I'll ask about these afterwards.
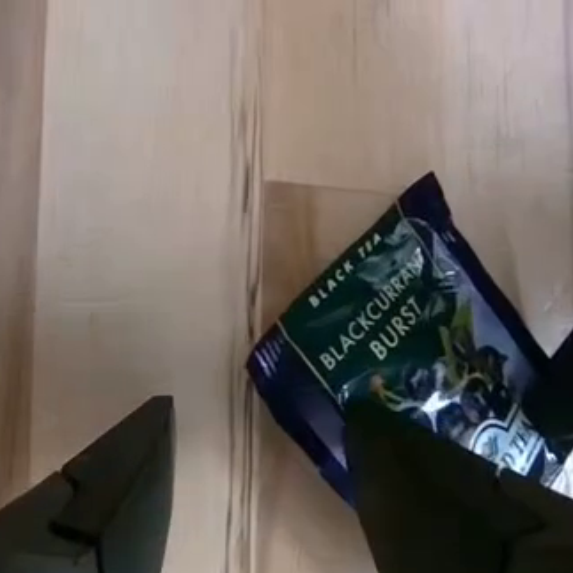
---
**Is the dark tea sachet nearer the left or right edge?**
Right

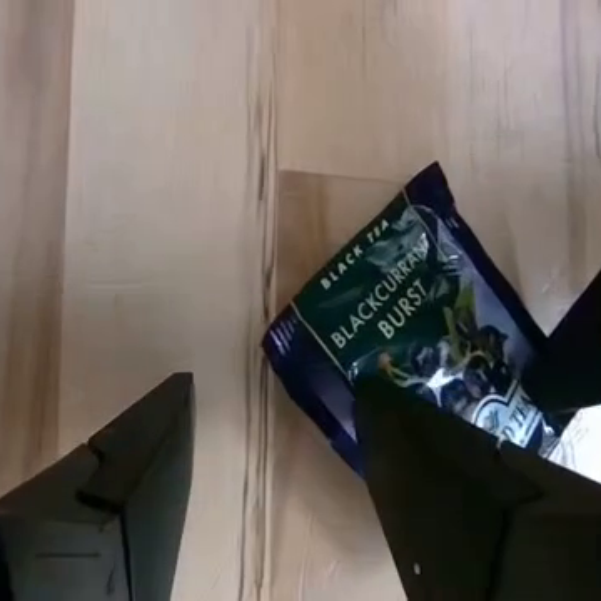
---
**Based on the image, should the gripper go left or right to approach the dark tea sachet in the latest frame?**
Right

